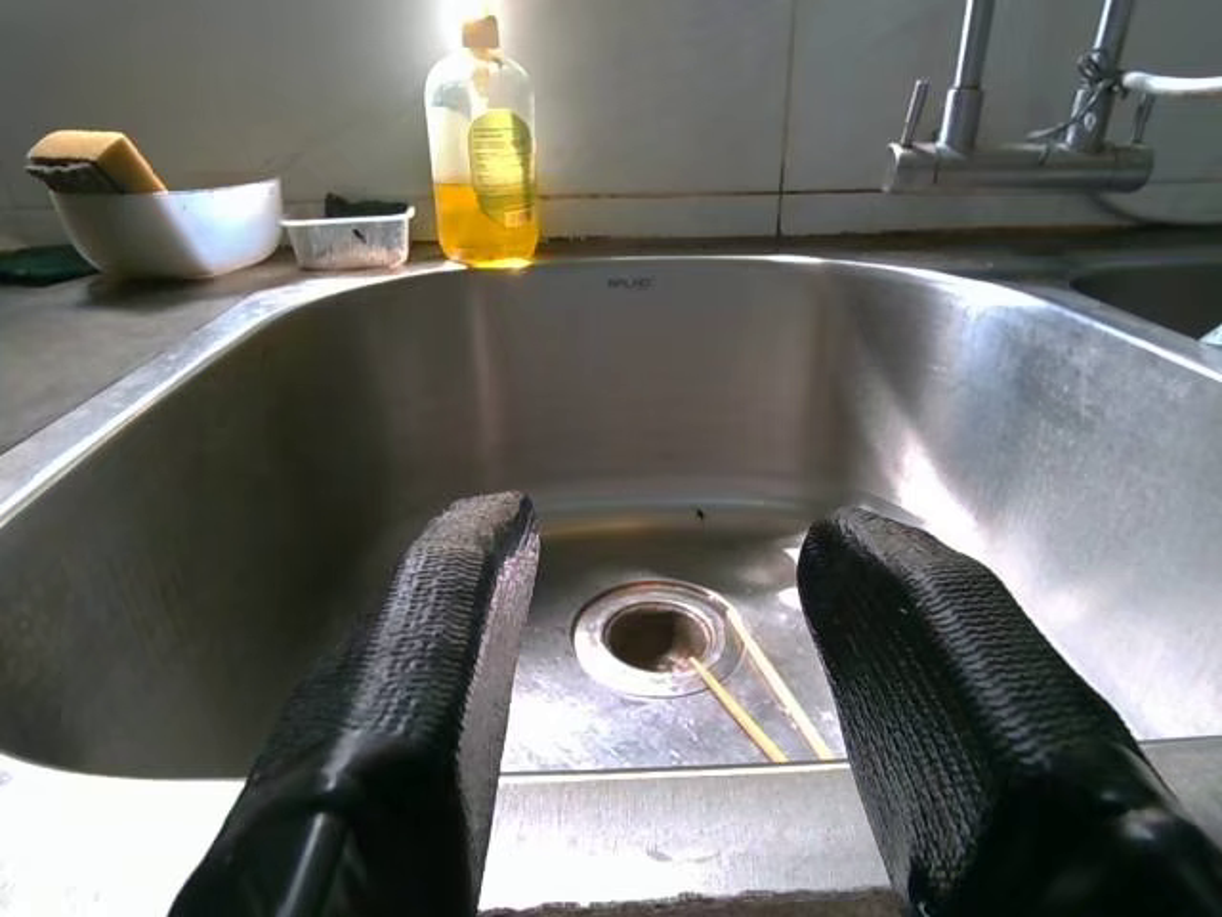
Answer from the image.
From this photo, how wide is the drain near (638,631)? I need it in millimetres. 101 millimetres
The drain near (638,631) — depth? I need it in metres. 0.491 metres
